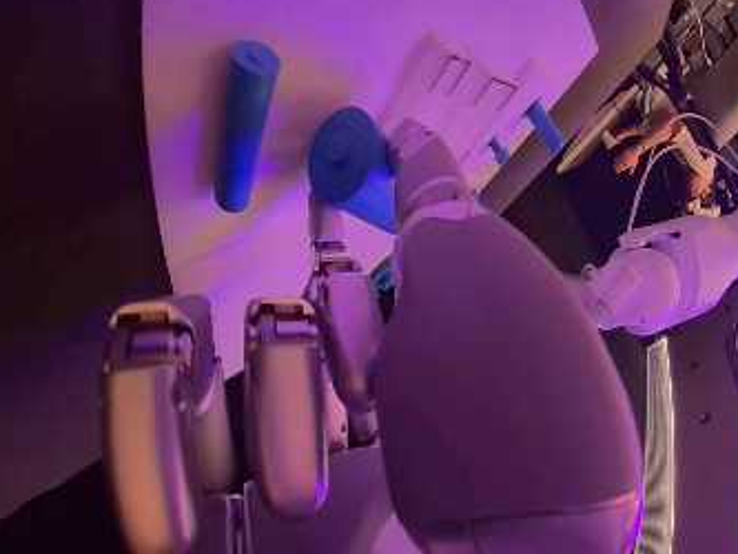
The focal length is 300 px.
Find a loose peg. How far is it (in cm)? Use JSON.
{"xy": [244, 122], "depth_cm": 7.6}
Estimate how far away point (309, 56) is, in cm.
9.1
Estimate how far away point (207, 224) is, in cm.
11.7
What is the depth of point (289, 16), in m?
0.074
